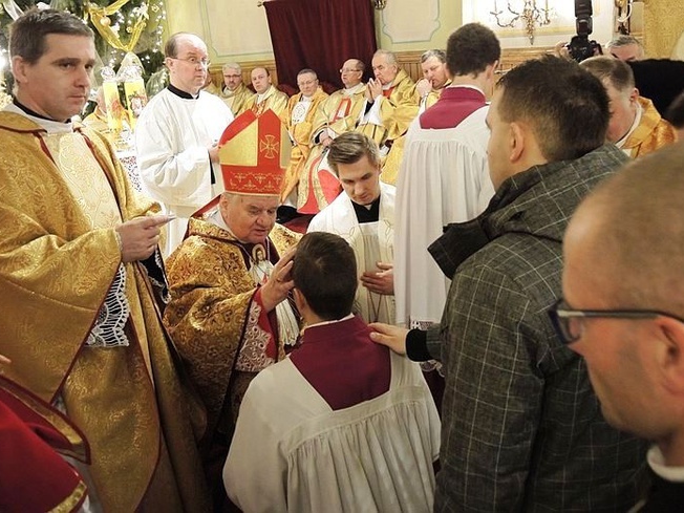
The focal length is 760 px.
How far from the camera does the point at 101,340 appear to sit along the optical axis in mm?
2412

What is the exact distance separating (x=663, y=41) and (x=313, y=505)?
437cm

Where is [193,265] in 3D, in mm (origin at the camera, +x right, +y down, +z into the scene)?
(-550, 35, 2794)

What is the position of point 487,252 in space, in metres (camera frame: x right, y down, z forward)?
(0.28, -0.01, 1.45)

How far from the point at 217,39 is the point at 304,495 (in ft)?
30.4

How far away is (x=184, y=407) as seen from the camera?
274 centimetres

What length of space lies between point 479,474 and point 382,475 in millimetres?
714

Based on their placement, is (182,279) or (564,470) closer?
(564,470)

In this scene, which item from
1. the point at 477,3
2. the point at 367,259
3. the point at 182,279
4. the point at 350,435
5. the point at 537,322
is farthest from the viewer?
the point at 477,3

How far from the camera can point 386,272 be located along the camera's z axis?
3218 mm

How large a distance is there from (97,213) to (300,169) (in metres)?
5.65

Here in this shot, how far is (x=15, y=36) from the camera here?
7.90 feet

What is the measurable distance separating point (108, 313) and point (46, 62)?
819 millimetres

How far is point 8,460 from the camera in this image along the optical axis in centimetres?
160

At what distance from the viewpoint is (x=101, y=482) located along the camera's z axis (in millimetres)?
2449

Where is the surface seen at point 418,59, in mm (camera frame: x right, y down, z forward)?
(850, -2204, 8453)

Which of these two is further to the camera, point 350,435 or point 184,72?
point 184,72

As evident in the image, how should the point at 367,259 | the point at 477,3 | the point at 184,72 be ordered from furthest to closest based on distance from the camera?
the point at 477,3
the point at 184,72
the point at 367,259

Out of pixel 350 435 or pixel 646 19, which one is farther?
pixel 646 19

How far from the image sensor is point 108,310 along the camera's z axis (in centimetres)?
239

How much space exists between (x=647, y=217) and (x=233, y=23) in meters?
10.1

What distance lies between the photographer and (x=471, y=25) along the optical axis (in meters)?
3.39

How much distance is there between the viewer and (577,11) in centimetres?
468
